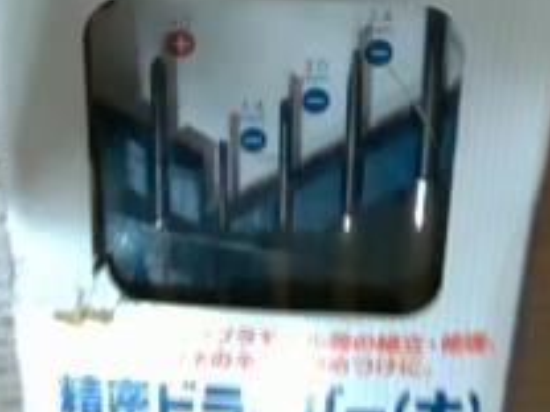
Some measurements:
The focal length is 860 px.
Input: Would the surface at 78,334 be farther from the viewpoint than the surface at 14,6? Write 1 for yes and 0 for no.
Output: 1
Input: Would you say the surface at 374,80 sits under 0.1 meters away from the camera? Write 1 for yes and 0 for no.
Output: 0
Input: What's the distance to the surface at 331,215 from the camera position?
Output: 0.125 meters
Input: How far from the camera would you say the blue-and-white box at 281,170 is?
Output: 0.123 meters
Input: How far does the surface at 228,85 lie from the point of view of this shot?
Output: 0.120 meters
